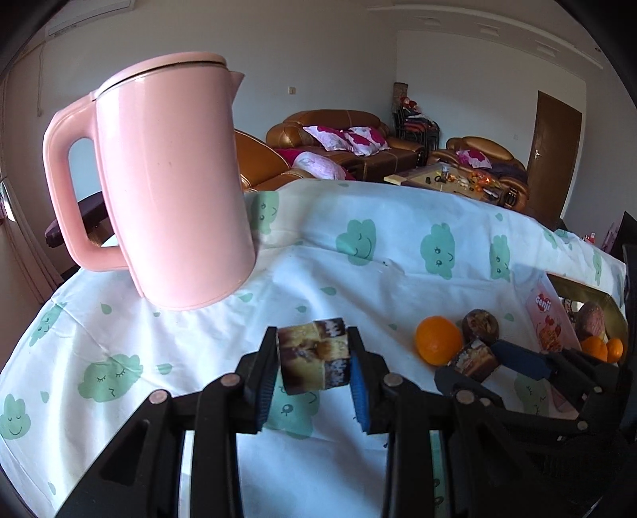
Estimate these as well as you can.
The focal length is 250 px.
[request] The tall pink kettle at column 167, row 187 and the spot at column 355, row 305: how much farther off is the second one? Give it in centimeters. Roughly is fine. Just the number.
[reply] 5
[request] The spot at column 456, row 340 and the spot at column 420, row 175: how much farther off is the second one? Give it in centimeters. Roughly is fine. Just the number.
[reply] 149
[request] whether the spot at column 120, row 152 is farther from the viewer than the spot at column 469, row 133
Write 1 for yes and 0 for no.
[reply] 0
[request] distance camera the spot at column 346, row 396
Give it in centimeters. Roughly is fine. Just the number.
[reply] 14
